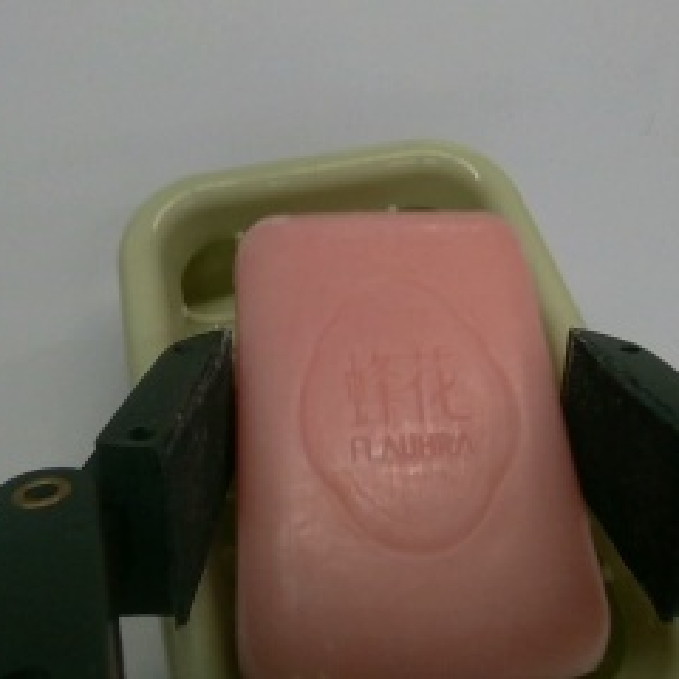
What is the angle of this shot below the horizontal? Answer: 64°
